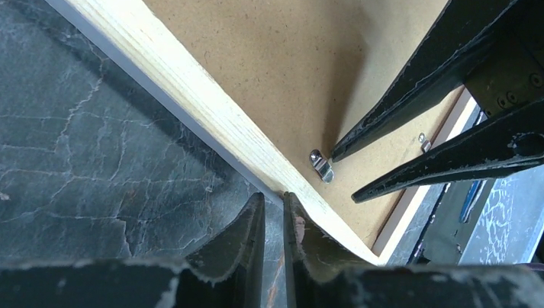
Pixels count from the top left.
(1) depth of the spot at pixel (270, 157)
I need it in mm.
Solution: 138 mm.
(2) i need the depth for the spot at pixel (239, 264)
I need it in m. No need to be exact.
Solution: 0.07 m.
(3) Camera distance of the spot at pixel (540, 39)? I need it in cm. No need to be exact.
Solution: 11 cm.
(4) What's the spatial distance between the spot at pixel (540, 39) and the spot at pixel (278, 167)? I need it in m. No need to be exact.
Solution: 0.11 m.
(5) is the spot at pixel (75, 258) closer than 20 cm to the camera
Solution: Yes.
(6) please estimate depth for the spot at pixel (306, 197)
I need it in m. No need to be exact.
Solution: 0.16 m.
